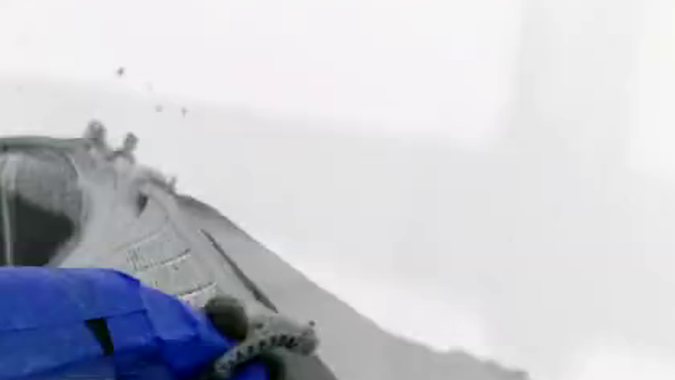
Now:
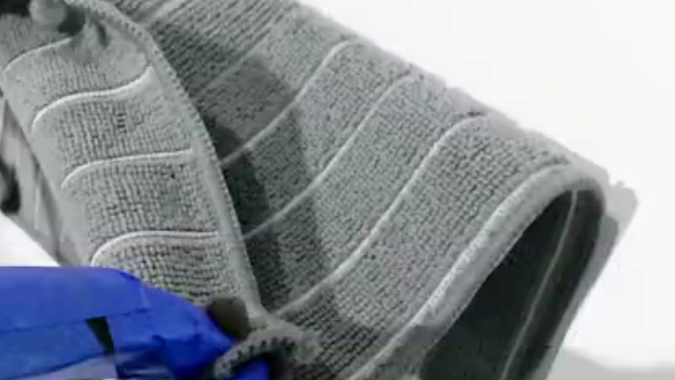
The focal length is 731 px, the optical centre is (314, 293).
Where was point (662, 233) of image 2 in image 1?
out of view
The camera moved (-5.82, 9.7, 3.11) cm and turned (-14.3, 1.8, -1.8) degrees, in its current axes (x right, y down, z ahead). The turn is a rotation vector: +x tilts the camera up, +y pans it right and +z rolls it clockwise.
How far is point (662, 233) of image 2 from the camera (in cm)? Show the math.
Same point in image 1: out of view, so can't triangulate
Depth ≈ 17.3 cm
